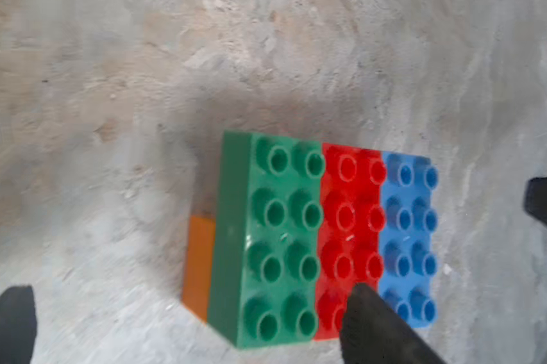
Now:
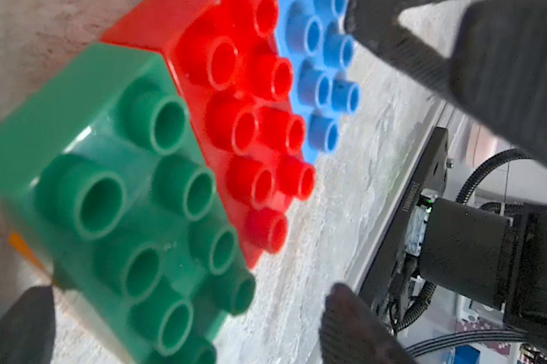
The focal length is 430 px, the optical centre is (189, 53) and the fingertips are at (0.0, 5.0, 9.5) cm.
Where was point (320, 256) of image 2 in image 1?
[478, 346]
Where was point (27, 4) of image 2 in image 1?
[218, 119]
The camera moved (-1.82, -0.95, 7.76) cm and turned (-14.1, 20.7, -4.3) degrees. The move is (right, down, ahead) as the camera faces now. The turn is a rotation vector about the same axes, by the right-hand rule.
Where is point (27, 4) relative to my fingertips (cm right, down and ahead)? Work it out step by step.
Same point in image 1: (218, 119)
Lens distortion: small
Without the rotation = (218, 119) rotated by (14.1, -20.7, 4.3) degrees = (57, 8)
Disparity in x = 57 − 27 = 30 px
Pixels from centre = 57 − 189 = -132 px
Depth = (focal length × move right − pixels from centre × move ahead) / disparity = (430 × (-1.82) − (-132) × 7.76) / 30 = (-782.6 − (-1024.32)) / 30 = 241.72 / 30 = 8.1 cm
Right of the camera = (x − centre x) × depth / focal length = (27 − 189) × 8.1 / 430 = -3.1 cm
Down from the camera = (y − centre y) × depth / focal length = (4 − 53) × 8.1 / 430 = -0.9 cm
From the fingertips = (right, down, depth) − fingertips = (-3.1, -0.9, 8.1) − (0.0, 5.0, 9.5) = (-3.1, -5.9, -1.4) cm
Is that point where the fingertips would close? no
